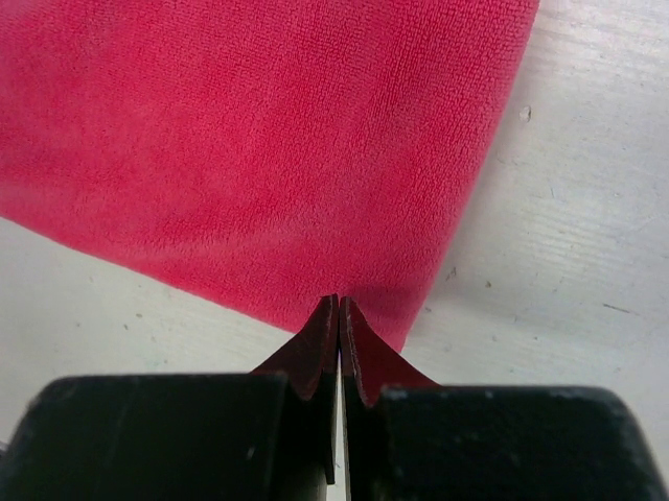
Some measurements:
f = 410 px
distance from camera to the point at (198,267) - 18.0 cm
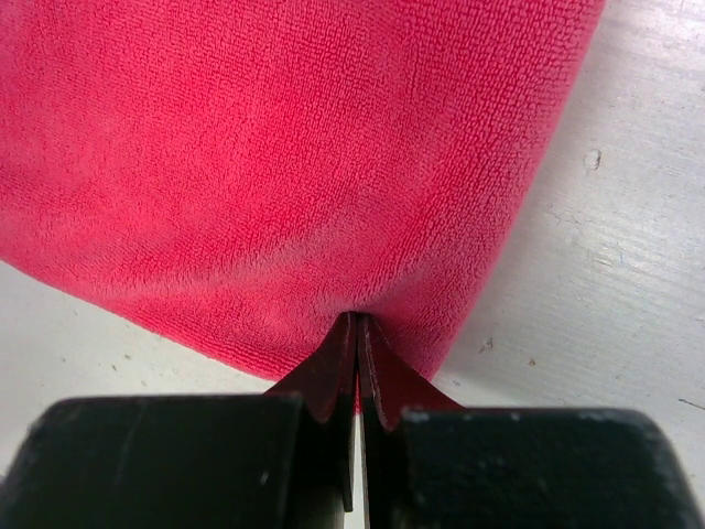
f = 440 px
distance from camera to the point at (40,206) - 16.2 cm
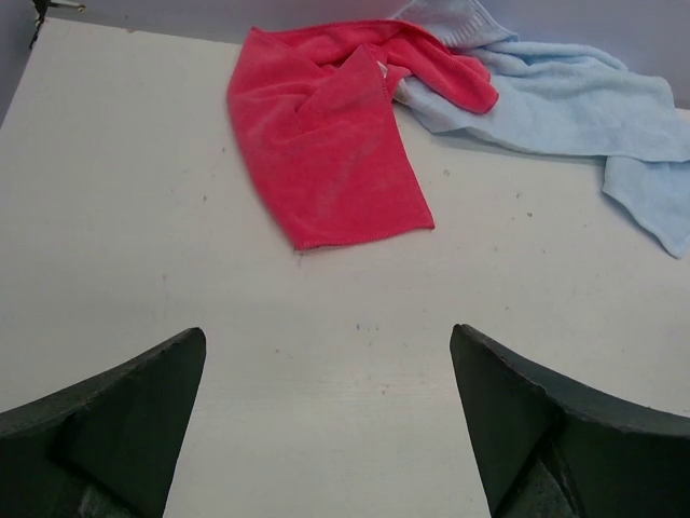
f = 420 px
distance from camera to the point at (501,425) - 10.3 cm
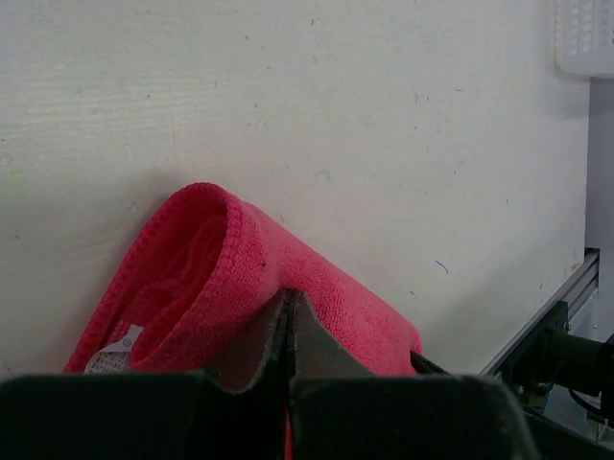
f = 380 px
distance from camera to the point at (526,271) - 44.1 cm
